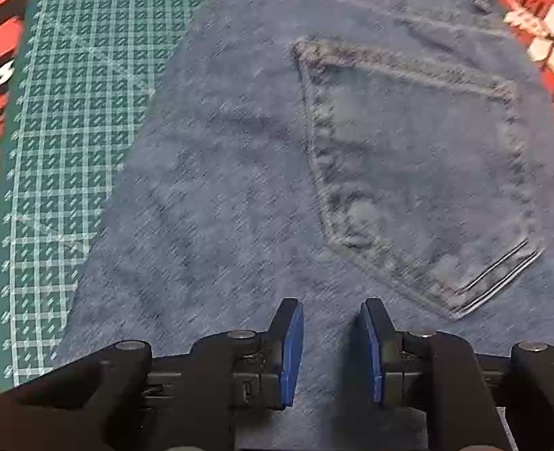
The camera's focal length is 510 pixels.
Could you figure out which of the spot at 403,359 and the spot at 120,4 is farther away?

The spot at 120,4.

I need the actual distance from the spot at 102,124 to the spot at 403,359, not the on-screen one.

6.5 inches.

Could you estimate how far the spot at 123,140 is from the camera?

8.3 inches.

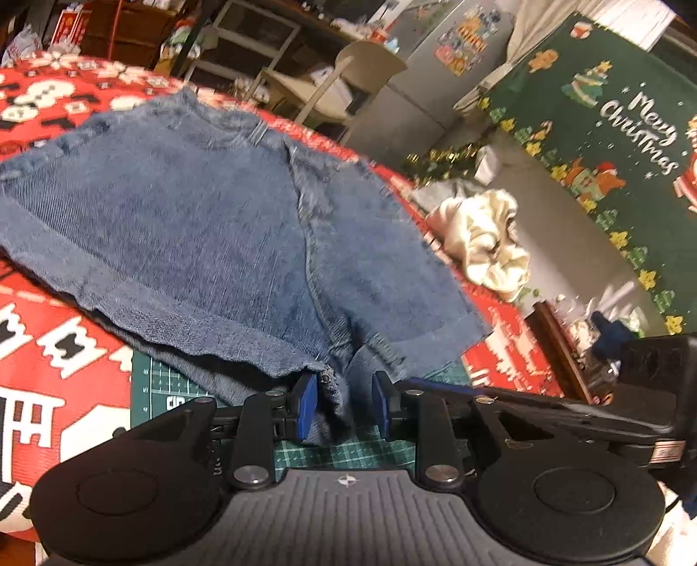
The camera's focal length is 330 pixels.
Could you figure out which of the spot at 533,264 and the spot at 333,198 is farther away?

The spot at 533,264.

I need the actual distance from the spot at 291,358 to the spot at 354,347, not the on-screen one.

2.2 inches.

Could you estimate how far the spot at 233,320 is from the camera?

7.4 inches.

